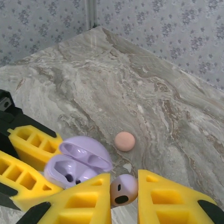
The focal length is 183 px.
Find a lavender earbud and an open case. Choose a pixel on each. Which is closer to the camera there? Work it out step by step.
Lavender earbud: at (124, 189), depth ≈ 8.2 cm
Open case: at (76, 163), depth ≈ 14.8 cm
Depths: 8.2 < 14.8
Answer: lavender earbud
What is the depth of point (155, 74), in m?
0.629
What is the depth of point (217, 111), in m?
0.540
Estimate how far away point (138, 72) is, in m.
0.629
